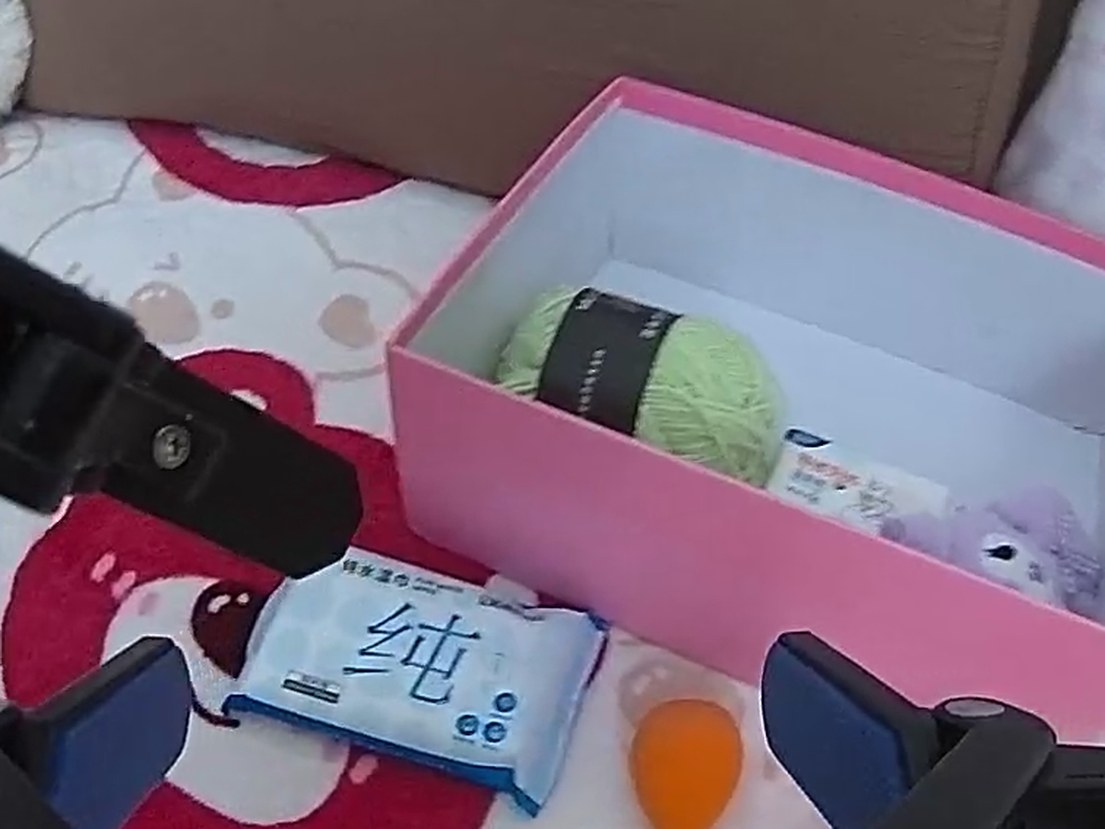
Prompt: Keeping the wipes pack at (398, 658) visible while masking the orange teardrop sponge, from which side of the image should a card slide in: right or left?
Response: right

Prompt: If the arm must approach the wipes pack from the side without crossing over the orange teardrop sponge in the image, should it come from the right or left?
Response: left

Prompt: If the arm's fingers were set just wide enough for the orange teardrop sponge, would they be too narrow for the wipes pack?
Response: yes

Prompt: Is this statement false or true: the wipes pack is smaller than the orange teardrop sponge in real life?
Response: false

